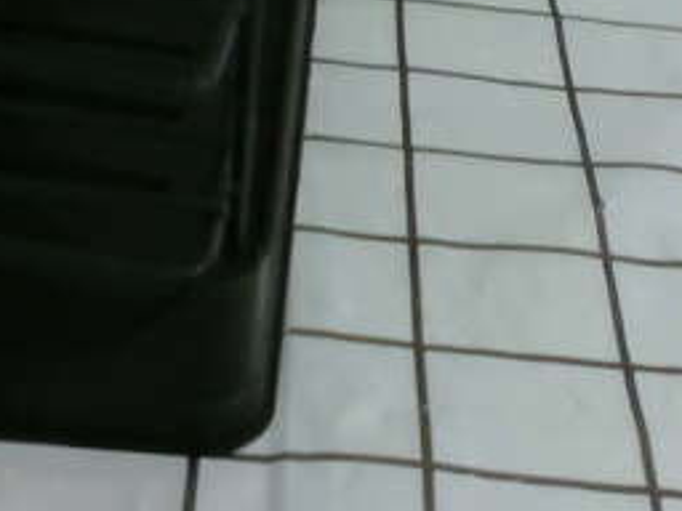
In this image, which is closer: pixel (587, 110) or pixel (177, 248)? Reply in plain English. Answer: Pretty sure it's pixel (177, 248).
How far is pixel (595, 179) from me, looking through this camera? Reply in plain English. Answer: Approximately 48.0cm.
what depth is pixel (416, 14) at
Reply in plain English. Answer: The camera is 54.6cm from pixel (416, 14).
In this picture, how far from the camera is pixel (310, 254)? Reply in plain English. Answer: That's 43.3cm.
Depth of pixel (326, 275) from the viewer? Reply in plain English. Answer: Somewhere near 42.7cm.
